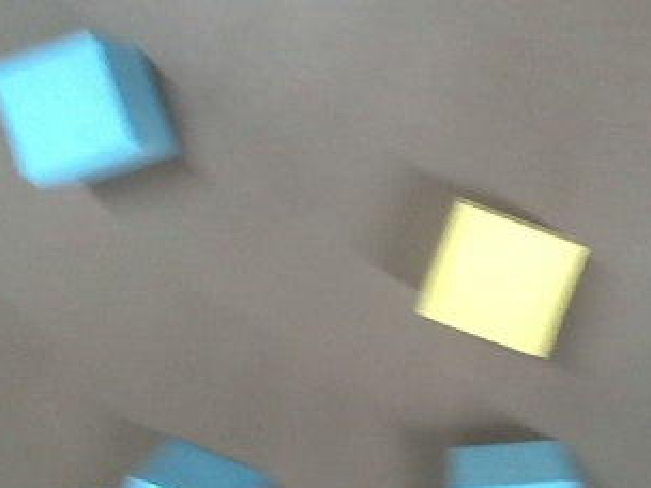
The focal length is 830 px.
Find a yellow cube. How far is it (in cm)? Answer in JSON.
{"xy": [502, 277], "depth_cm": 41.0}
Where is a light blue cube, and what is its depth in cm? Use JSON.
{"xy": [78, 99], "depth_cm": 41.2}
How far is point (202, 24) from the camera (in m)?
0.465
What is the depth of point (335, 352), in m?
0.481
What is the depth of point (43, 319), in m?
0.488
